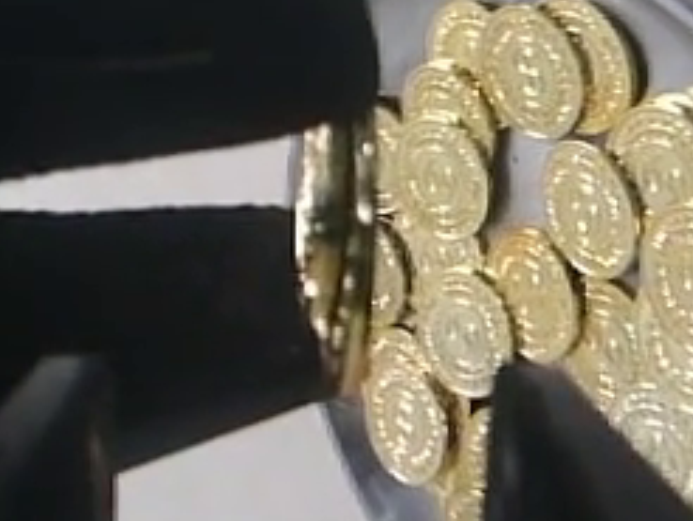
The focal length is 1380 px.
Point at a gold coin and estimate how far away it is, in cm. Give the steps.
Position in the image: (590, 198)
Edge pixels: (591, 147), (591, 274)
Apparent size = 274 - 147 = 127 px
True size ≈ 3.1 cm
Depth = focal length × true size / apparent size = 1380 × 3.1 / 127 = 33.7 cm
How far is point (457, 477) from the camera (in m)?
0.379
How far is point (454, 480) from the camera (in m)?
0.381
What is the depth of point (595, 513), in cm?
9.0
